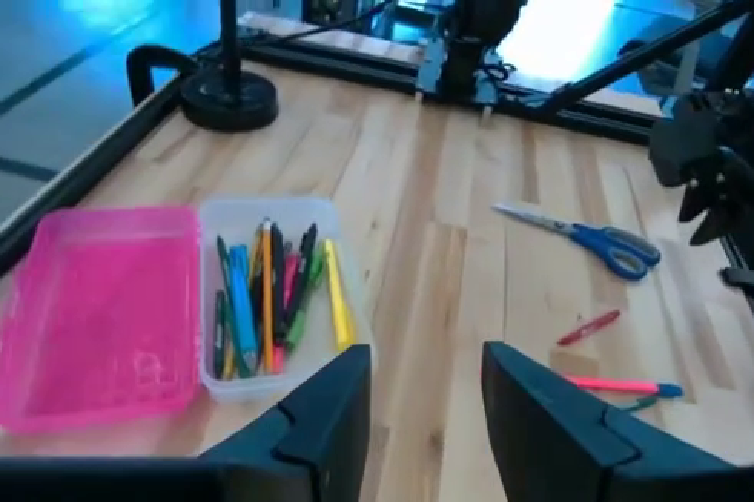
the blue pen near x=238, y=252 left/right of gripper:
left
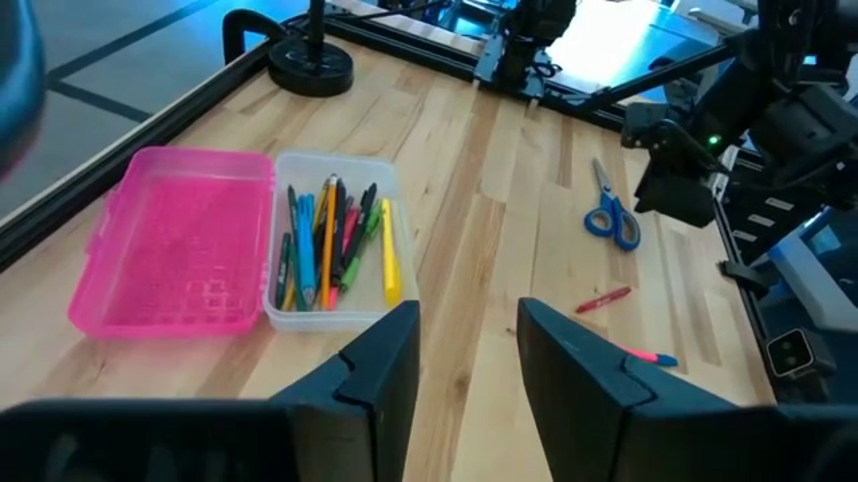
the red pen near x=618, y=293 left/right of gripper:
right
